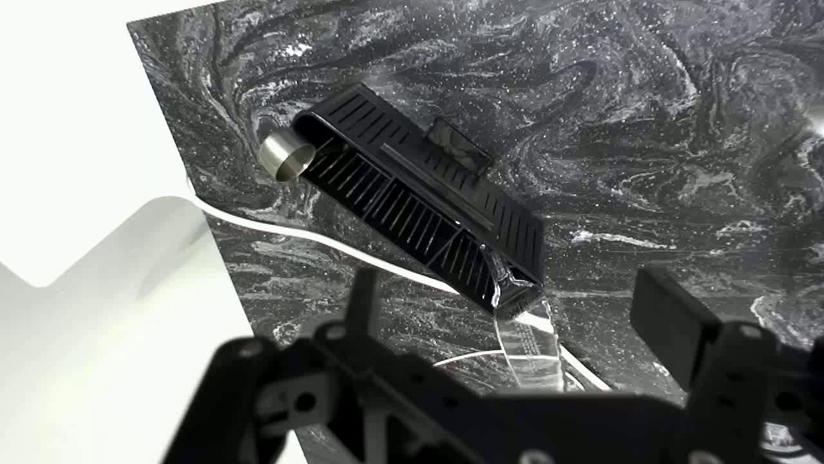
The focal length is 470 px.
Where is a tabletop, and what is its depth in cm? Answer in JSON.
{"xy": [644, 194], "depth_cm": 47.1}
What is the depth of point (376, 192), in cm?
47.2
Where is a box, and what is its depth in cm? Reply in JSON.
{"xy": [438, 183], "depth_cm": 42.2}
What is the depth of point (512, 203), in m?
0.497
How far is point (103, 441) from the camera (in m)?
0.574
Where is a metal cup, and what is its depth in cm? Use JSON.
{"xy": [278, 149], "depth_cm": 38.6}
